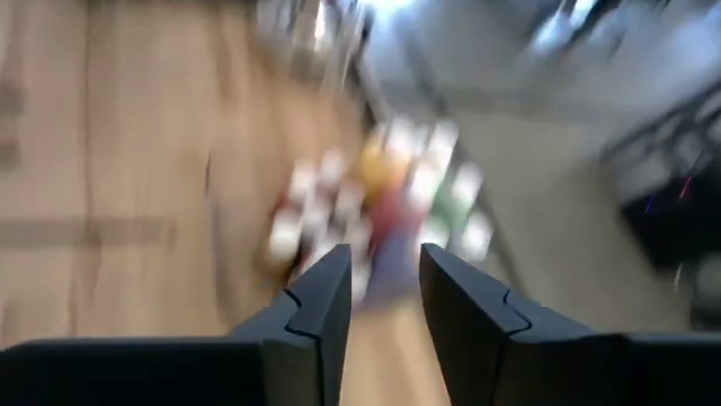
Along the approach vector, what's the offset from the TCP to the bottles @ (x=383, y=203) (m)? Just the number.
0.220
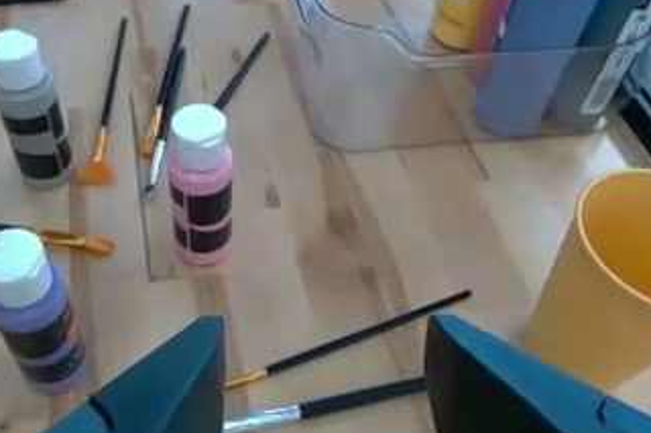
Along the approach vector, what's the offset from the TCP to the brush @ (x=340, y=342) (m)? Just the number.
0.222
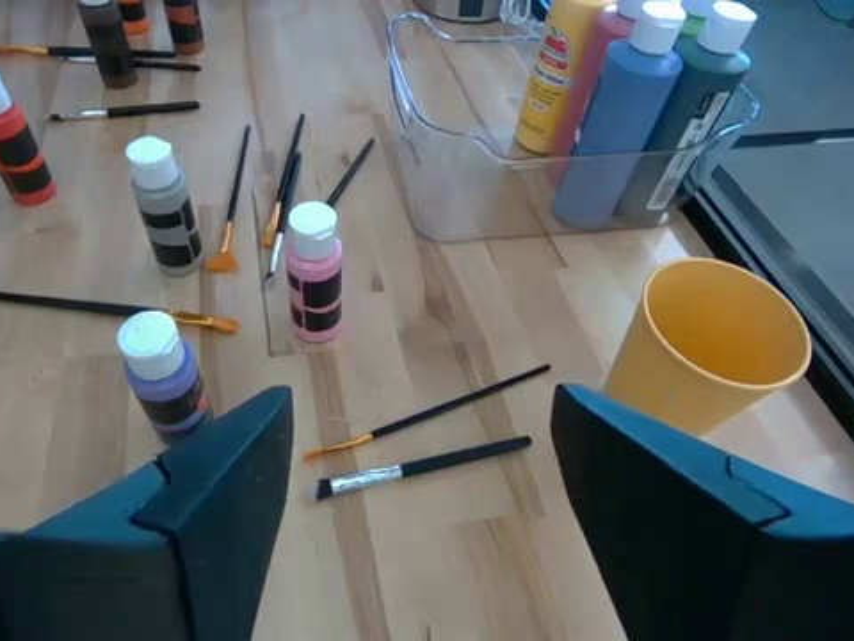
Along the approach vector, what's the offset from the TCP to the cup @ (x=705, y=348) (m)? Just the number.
0.213
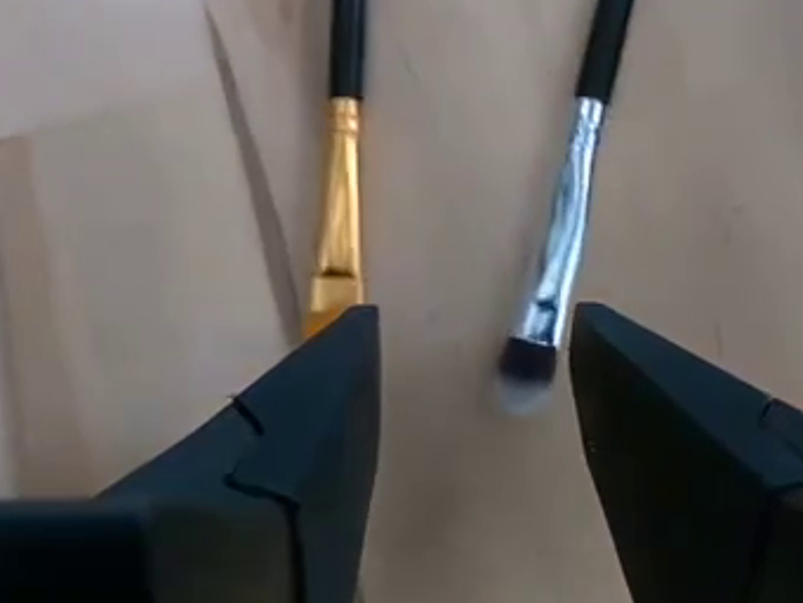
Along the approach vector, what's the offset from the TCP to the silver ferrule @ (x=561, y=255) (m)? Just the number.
0.017
